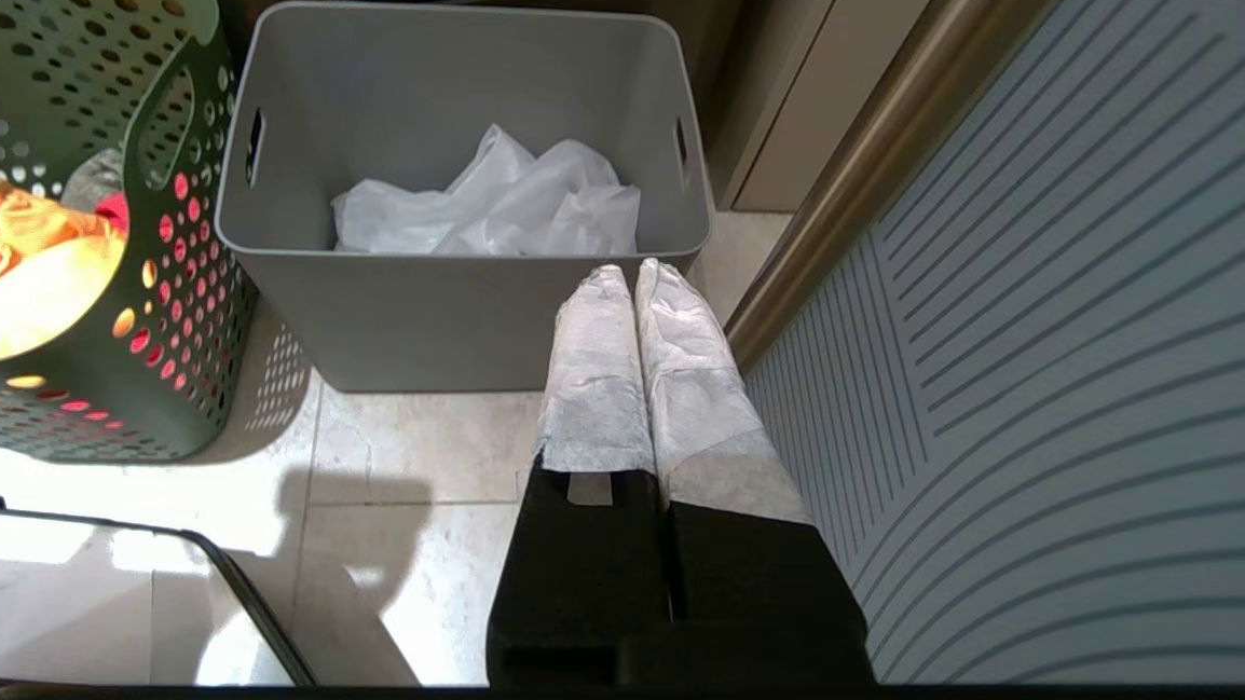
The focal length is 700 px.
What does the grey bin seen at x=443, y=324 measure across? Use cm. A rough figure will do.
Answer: ~37 cm
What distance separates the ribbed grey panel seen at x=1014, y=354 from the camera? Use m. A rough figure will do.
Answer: ~0.27 m
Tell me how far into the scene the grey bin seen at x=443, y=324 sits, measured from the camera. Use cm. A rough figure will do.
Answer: ~59 cm
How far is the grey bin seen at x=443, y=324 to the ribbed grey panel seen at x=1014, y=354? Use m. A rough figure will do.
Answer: ~0.42 m
